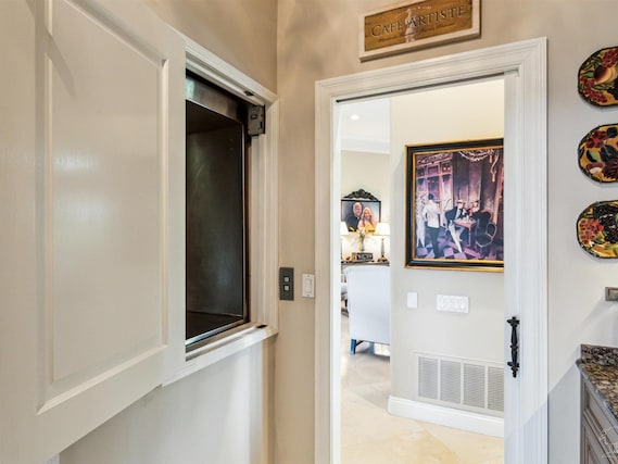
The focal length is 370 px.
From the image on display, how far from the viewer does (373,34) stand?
1.68 m

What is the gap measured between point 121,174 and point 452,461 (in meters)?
2.57

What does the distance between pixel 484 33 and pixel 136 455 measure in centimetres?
200

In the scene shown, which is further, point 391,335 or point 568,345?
point 391,335

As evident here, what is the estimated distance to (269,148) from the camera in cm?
186

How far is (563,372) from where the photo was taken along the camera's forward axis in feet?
4.51

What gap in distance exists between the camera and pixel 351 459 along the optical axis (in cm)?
237

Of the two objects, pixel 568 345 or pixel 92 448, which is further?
pixel 568 345

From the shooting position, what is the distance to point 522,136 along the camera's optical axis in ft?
4.72

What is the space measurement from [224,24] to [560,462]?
2.15 meters

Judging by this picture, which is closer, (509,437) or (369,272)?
(509,437)

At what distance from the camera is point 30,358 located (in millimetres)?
630

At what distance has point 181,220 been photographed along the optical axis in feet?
3.67

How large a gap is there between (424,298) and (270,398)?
1.49 m

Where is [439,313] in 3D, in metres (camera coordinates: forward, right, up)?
(2.79, 1.00, -0.62)

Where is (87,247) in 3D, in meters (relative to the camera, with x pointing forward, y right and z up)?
(0.77, -0.46, -0.03)

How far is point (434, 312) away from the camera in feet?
9.20

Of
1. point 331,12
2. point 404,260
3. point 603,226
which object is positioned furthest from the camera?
point 404,260

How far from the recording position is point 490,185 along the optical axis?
265cm

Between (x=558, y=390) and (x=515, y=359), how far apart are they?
0.57ft

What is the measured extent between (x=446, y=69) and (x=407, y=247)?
61.9 inches

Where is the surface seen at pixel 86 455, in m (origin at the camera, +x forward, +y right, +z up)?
(0.99, -0.60, -0.60)

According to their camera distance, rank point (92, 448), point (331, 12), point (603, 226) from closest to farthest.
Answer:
point (92, 448) < point (603, 226) < point (331, 12)
